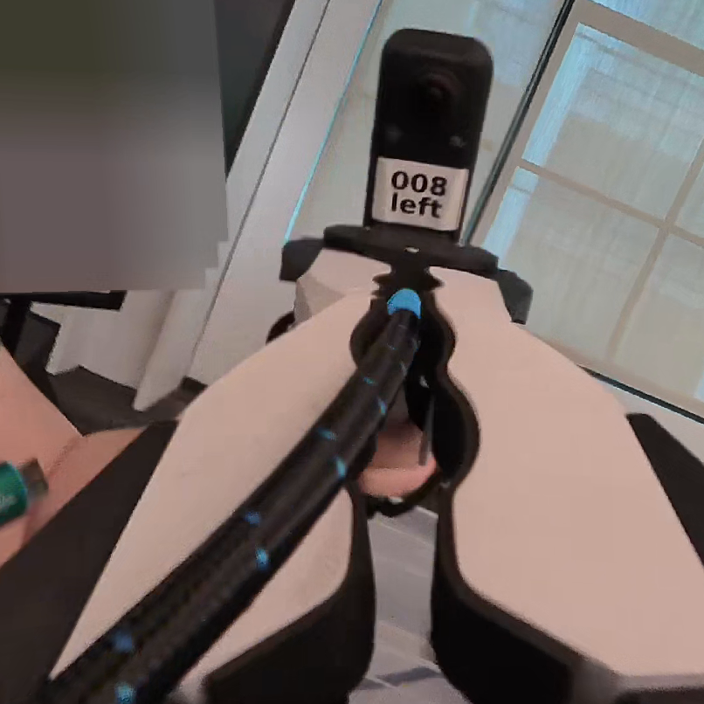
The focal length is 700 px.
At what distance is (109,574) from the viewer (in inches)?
3.03

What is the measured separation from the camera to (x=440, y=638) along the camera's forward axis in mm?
77

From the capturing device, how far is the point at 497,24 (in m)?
2.829

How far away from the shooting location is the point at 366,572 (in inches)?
2.98

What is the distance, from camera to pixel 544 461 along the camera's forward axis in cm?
8.6

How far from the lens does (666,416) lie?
114.34 inches

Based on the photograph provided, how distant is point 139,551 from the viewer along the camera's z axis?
3.12 inches
